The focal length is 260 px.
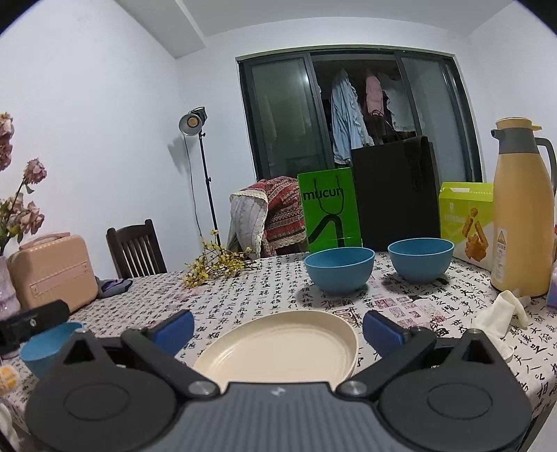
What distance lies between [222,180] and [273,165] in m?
0.488

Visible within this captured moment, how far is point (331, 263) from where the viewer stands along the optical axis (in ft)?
1.989

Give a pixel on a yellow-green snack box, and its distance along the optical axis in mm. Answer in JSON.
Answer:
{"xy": [465, 217], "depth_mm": 515}

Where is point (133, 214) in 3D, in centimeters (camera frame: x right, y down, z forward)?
(-84.3, -21.7, 132.7)

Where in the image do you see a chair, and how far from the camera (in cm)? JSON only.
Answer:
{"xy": [134, 249], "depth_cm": 124.5}

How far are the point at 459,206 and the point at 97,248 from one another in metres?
1.372

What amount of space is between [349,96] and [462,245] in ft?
8.704

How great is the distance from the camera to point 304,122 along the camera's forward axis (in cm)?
217.9

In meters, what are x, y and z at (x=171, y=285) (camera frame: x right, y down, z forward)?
(-0.356, 0.113, 0.799)

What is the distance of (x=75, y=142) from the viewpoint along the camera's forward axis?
0.840 metres

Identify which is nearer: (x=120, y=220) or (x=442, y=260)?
(x=442, y=260)

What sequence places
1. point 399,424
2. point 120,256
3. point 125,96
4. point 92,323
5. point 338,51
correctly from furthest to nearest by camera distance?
point 338,51, point 125,96, point 120,256, point 92,323, point 399,424

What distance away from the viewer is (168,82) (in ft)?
5.969

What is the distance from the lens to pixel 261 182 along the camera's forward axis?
1.424 metres

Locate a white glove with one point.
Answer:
(501, 316)

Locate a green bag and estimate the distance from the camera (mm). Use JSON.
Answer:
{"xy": [329, 212], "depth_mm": 804}

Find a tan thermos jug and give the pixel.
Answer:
(522, 216)

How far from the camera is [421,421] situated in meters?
0.040

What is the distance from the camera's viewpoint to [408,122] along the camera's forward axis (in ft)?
8.503

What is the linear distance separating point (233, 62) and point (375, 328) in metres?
2.641

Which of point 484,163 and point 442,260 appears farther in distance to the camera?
point 484,163

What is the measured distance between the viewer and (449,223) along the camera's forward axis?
0.588 m

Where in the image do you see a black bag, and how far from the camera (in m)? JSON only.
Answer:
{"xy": [393, 194], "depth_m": 0.708}
